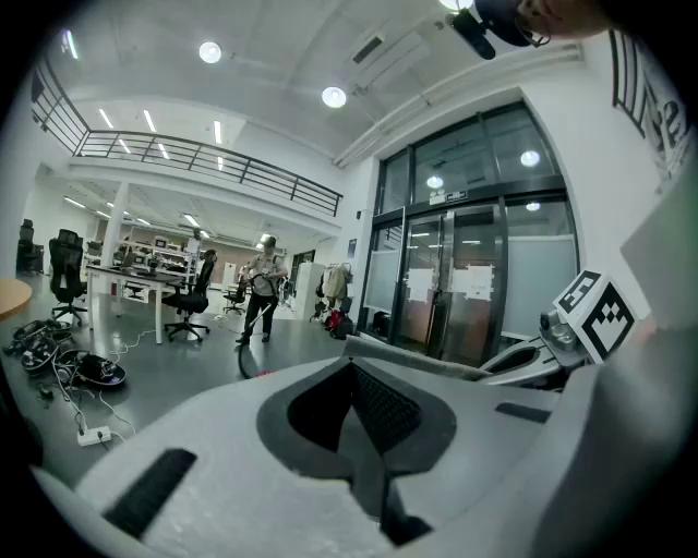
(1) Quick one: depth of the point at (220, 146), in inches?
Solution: 107.1 in.
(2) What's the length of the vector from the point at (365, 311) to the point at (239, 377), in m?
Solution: 2.879 m.
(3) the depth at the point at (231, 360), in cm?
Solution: 150.4 cm.
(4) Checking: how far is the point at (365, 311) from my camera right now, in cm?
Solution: 374.0 cm.
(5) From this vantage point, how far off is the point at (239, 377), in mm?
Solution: 1253 mm.
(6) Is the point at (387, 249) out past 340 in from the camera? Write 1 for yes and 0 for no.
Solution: 0
